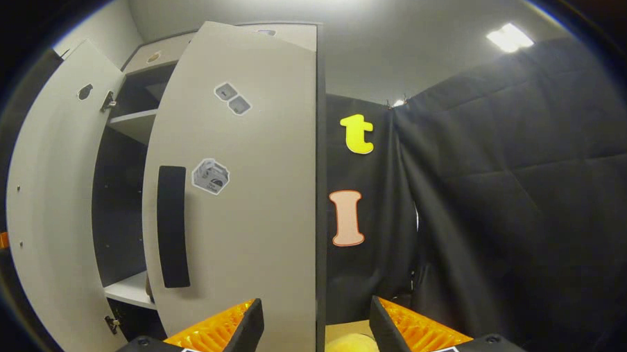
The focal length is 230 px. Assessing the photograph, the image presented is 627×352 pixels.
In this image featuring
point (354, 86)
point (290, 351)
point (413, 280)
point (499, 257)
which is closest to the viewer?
point (290, 351)

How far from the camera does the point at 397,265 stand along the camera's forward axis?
3.208 feet

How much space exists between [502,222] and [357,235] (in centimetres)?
69.6

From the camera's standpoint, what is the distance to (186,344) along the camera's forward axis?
62 mm

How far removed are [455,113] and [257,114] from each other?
0.904 meters

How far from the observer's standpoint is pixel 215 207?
0.290m

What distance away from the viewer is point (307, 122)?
0.371 metres

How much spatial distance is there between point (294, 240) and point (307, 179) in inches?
4.35

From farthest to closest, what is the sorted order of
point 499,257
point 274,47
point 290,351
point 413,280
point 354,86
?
point 354,86 → point 413,280 → point 499,257 → point 274,47 → point 290,351

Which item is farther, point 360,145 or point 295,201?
point 360,145

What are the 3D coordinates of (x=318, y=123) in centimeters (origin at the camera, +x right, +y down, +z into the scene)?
(0.7, -10.3, 37.3)

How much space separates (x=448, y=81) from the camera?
0.870 m

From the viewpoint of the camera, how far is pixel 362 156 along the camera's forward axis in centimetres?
118.1

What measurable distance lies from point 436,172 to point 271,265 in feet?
2.953

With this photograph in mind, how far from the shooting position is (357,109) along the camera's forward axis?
1.273 meters

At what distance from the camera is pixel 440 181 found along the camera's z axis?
2.916ft

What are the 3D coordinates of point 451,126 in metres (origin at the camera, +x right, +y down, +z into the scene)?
(0.618, -0.282, 0.847)

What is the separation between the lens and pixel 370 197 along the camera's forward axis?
1123mm

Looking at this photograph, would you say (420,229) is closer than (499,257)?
No

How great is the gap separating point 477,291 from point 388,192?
717 millimetres

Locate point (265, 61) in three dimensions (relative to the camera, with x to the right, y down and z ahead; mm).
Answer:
(-91, -255, 367)

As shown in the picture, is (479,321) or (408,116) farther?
(408,116)

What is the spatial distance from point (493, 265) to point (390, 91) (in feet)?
4.109
